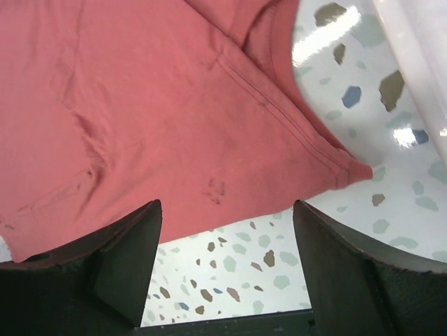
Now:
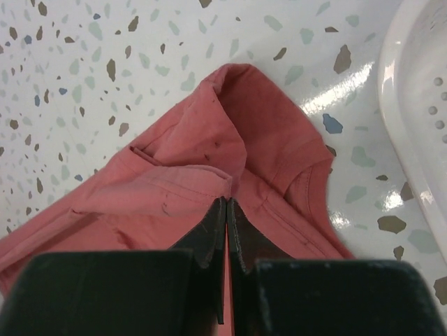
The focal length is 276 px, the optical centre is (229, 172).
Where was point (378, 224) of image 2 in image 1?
[314, 19]
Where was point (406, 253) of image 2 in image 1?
[347, 52]
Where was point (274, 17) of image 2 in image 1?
out of view
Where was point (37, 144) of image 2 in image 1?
out of view
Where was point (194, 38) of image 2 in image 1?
out of view
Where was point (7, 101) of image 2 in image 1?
out of view
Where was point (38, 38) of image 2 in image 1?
out of view
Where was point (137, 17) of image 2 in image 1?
out of view
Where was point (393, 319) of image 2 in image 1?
on the gripper
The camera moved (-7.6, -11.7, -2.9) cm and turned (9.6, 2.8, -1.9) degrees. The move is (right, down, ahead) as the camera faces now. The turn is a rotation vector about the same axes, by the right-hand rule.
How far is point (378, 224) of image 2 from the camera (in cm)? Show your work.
Same point in image 1: (314, 19)
Lens distortion: small
Corrected for the turn = (314, 19) rotated by (-9.6, -2.8, 1.9) degrees = (298, 79)
Parallax in y = 79 - 224 = -145 px
Pixels from centre = 79 - 172 = -93 px
Depth = (focal length * move down - pixels from centre * move ahead) / parallax = (276 * (-11.7) - (-93) * (-2.9)) / (-145) = (-3229.2 - 269.7) / (-145) = -3498.9 / (-145) = 24.1 cm
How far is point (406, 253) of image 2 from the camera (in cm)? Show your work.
Same point in image 1: (347, 52)
Lens distortion: small
Corrected for the turn = (347, 52) rotated by (-9.6, -2.8, 1.9) degrees = (328, 109)
Parallax in y = 109 - 253 = -144 px
Pixels from centre = 109 - 172 = -63 px
Depth = (focal length * move down - pixels from centre * move ahead) / parallax = (276 * (-11.7) - (-63) * (-2.9)) / (-144) = (-3229.2 - 182.7) / (-144) = -3411.9 / (-144) = 23.7 cm
